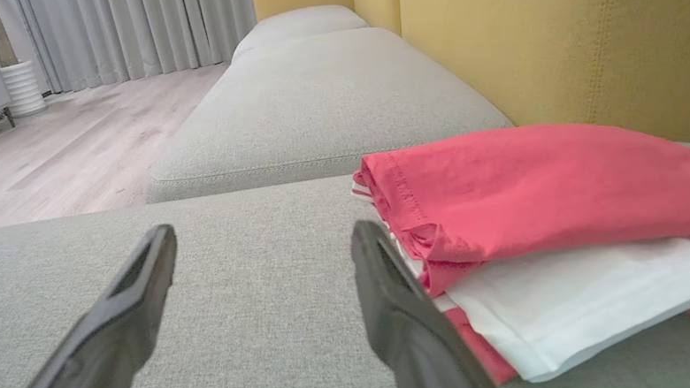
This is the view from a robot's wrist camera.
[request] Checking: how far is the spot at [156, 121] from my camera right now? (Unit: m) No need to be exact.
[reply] 2.15 m
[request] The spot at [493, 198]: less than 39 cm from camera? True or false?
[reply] true
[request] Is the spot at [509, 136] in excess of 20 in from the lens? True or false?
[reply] false
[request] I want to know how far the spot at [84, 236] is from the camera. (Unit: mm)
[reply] 373 mm
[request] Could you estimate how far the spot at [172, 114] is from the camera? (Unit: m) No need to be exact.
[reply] 2.24 m
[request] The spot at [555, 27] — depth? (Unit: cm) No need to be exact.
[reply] 59 cm
